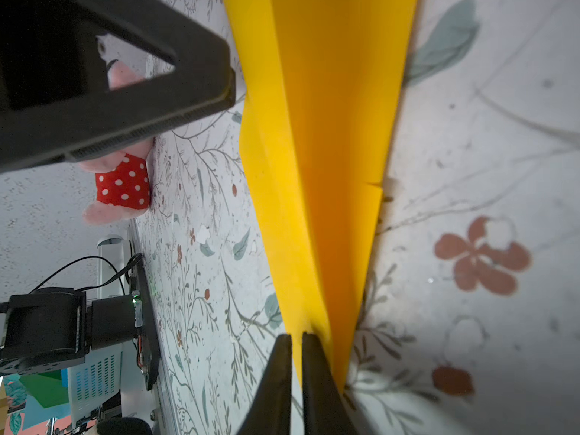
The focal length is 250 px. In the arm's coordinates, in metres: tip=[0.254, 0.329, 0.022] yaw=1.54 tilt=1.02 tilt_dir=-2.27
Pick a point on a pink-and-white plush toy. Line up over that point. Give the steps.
Pink-and-white plush toy: pixel (118, 168)
Where the gripper would land: (304, 346)
Gap right in the picture ≈ -0.329 m
Gap up in the picture ≈ 0.120 m
Picture right, in the arm's axes = (cos(yaw), sin(yaw)) = (cos(1.54), sin(1.54)) = (0.031, 1.000)
Picture up, in the arm's axes = (-sin(yaw), cos(yaw)) = (-1.000, 0.031)
Move = gap right * picture right + gap up * picture up = -0.329 * (0.031, 1.000) + 0.120 * (-1.000, 0.031) = (-0.130, -0.325) m
New position = tip + move = (0.254, 0.329) + (-0.130, -0.325) = (0.124, 0.004) m
Distance to move = sqrt((-0.130)^2 + (-0.325)^2) = 0.350 m
Lined up before the move (within 0.02 m)? 0.350 >= 0.02, so no
